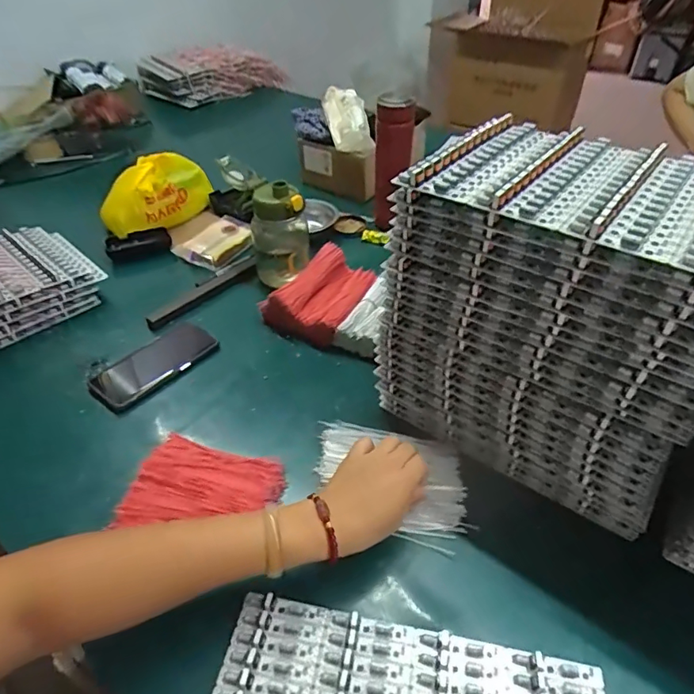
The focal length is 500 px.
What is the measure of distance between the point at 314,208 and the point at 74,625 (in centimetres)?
74.3

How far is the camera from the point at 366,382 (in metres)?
0.637

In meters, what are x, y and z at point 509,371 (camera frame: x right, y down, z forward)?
(0.154, 0.023, 0.476)

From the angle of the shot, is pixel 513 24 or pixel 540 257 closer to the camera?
pixel 540 257

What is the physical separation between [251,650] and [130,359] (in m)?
0.422

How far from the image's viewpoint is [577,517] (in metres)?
0.519

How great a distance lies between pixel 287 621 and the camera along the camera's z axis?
1.419 feet

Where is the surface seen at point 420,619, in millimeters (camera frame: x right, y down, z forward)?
(64, 237, 436)

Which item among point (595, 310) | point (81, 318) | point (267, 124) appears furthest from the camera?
point (267, 124)

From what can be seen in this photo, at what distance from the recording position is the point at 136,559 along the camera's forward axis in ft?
1.261

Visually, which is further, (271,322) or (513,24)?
(513,24)

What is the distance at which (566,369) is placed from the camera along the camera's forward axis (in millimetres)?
437

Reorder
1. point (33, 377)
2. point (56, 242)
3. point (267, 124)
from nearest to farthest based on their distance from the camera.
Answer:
point (33, 377) < point (56, 242) < point (267, 124)

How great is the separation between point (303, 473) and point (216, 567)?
17.5 centimetres

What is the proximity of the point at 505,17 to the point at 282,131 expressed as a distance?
102.4 cm

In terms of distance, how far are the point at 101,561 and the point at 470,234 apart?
38.9 cm

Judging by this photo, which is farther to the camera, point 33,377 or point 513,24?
point 513,24

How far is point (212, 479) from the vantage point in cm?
53.1

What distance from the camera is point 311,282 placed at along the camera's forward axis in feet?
2.434

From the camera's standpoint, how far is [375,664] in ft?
1.341

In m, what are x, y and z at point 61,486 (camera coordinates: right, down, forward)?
(-0.310, 0.151, 0.542)

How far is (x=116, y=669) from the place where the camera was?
431 millimetres

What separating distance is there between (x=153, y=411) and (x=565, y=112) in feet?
6.046
